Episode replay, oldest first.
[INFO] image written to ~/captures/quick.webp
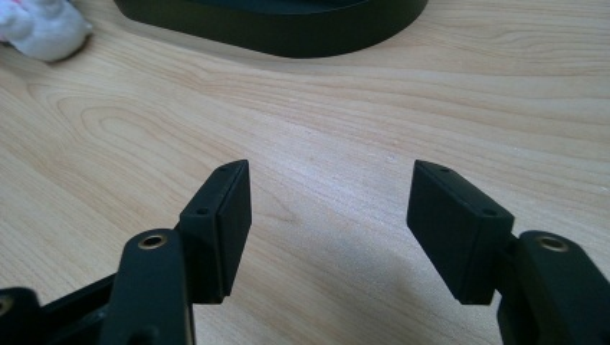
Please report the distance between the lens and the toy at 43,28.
~235 millimeters
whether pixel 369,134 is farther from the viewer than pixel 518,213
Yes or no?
yes
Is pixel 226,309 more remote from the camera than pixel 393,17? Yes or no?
no
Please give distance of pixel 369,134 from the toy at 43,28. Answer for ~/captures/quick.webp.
~259 millimeters
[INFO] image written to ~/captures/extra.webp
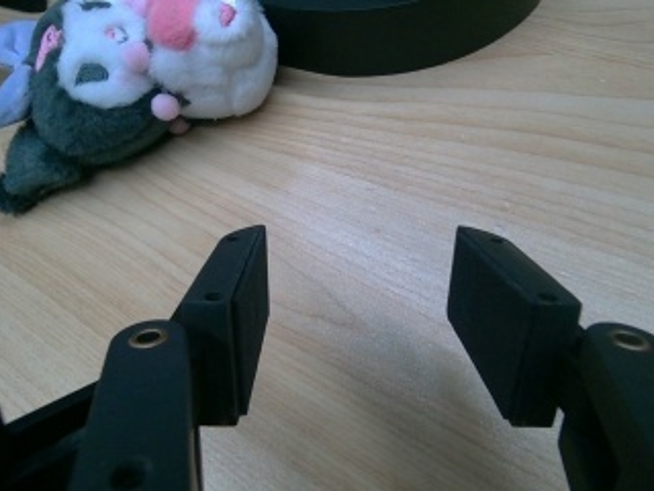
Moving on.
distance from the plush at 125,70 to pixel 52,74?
~30 millimeters
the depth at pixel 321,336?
~131 millimeters
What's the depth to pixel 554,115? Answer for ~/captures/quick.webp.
~146 millimeters
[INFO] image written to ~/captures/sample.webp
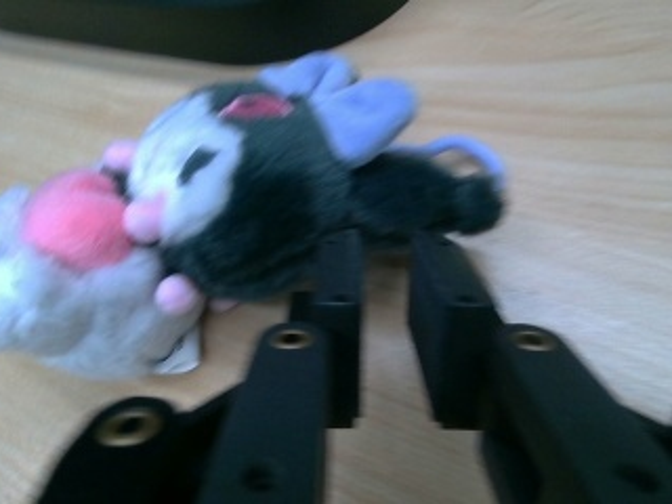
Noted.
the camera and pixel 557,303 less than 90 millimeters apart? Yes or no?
no
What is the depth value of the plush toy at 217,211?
~96 millimeters
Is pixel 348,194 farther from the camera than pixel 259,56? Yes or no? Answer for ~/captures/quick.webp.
no
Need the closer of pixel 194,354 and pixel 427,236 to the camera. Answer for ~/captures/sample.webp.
pixel 427,236
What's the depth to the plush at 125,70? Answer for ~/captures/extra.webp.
~160 millimeters
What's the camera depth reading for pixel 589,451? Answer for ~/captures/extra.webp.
~62 millimeters
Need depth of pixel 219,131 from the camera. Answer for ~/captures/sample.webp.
~100 millimeters
